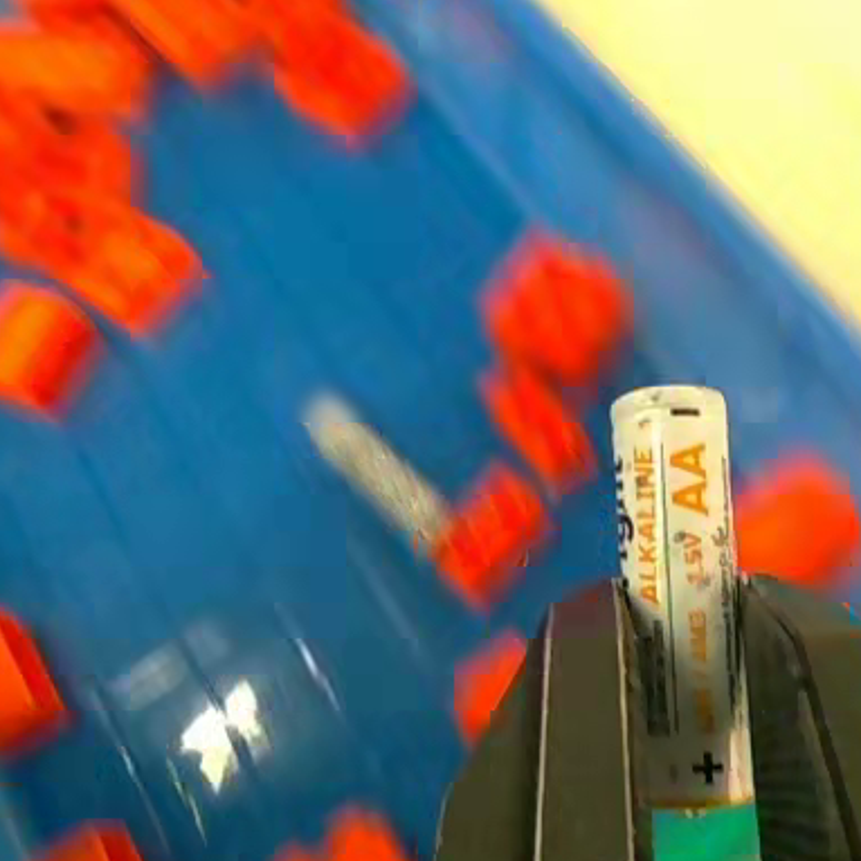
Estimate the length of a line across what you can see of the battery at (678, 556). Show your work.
Actual span: about 4.6 cm
Edge pixels: (667, 387), (695, 807)
Span in the image = sqrt((695 - 667)^2 + (807 - 387)^2) = 421 px
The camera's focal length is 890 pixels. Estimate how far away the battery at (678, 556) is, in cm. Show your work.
Depth = focal length * actual span / span in the image = 890 * 4.6 / 421 = 9.7 cm
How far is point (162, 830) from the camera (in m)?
0.202
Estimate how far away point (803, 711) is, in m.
0.070
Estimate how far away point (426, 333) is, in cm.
25.1
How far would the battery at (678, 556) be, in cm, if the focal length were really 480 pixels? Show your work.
Depth = focal length * actual span / span in the image = 480 * 4.6 / 421 = 5.2 cm
